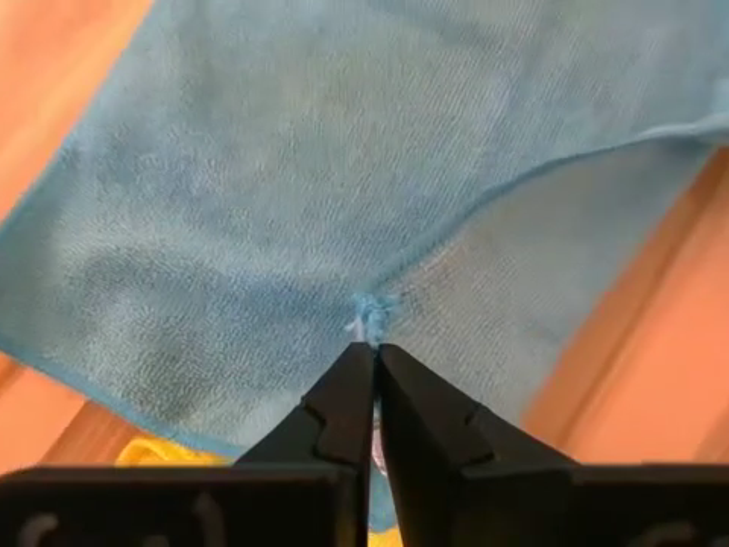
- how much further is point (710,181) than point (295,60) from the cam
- About 3.4 centimeters.
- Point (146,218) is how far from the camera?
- About 19.0 centimeters.
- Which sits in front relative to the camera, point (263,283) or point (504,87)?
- Point (263,283).
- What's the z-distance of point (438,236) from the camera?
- About 21.3 centimeters.
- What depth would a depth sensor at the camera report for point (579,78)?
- About 23.4 centimeters.
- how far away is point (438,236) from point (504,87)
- About 7.6 centimeters.
